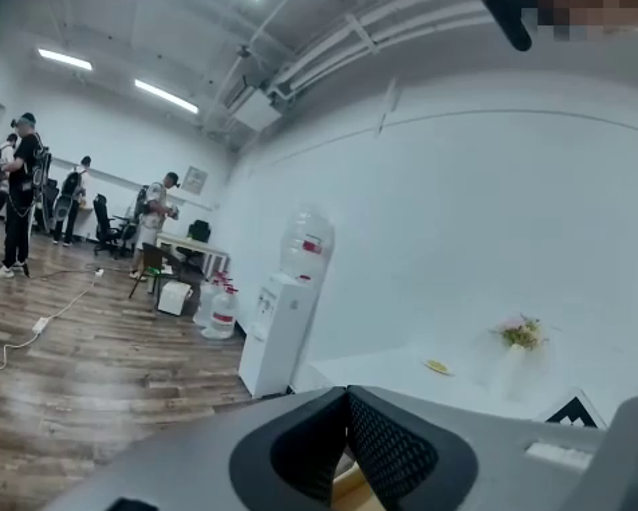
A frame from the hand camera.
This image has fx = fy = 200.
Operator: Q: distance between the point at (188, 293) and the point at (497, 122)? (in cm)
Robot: ~307.7 centimetres
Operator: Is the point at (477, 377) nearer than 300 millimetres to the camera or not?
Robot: no
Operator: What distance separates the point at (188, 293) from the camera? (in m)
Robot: ~2.189 metres
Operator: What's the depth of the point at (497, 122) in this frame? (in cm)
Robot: ~76.9 centimetres
